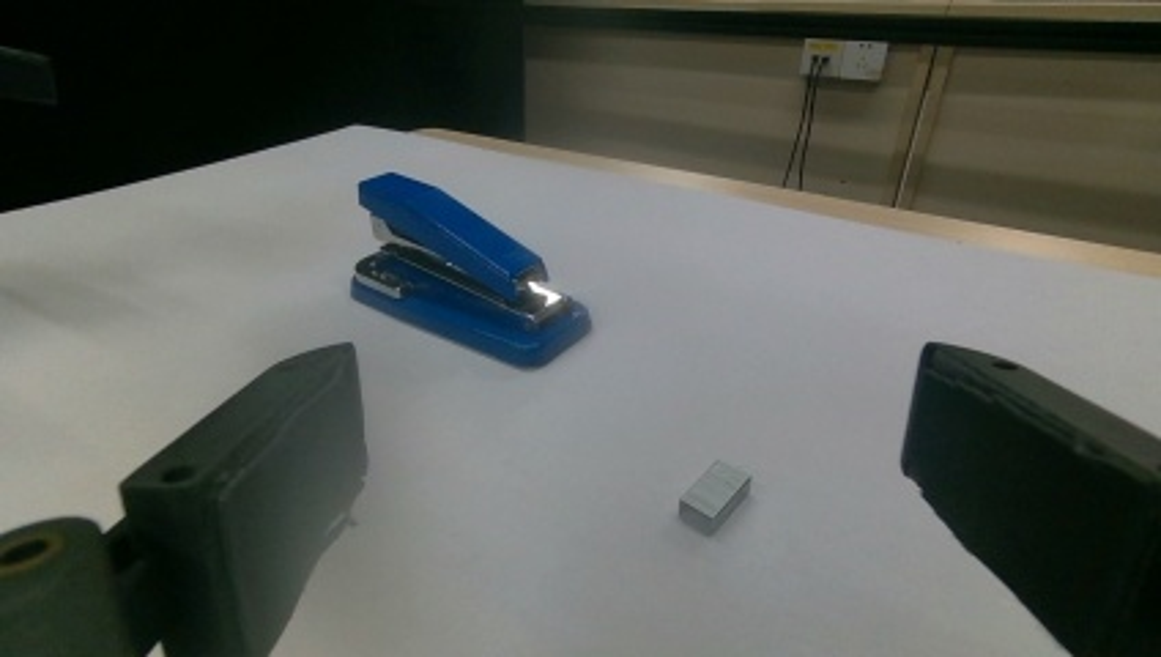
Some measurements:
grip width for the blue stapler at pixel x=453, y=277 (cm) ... 5.7
